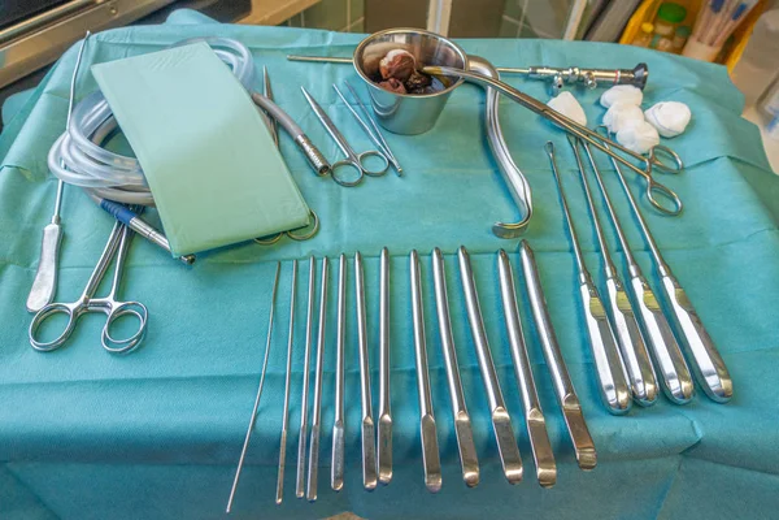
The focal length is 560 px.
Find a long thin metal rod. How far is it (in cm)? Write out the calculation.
Position in the image: (55, 224)
Opposite edges: (39, 310), (88, 31)
Span in pixels = √((88 - 39)² + (310 - 31)²) = 283 px
Physical span ≈ 21.9 cm
Distance = focal length · physical span / span in pixels = 560 · 21.9 / 283 = 43.3 cm
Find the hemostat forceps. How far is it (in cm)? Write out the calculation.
Position in the image: (586, 137)
Opposite edges: (425, 66), (679, 199)
Span in pixels = √((679 - 425)² + (199 - 66)²) = 287 px
Physical span ≈ 28.3 cm
Distance = focal length · physical span / span in pixels = 560 · 28.3 / 287 = 55.2 cm
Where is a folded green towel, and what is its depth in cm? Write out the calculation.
Position in the image: (201, 148)
Opposite edges: (134, 57), (264, 234)
Span in pixels = √((264 - 134)² + (234 - 57)²) = 220 px
Physical span ≈ 19.4 cm
Distance = focal length · physical span / span in pixels = 560 · 19.4 / 220 = 49.4 cm
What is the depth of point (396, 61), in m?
0.53
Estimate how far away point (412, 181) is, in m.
0.53
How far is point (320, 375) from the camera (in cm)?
39.8
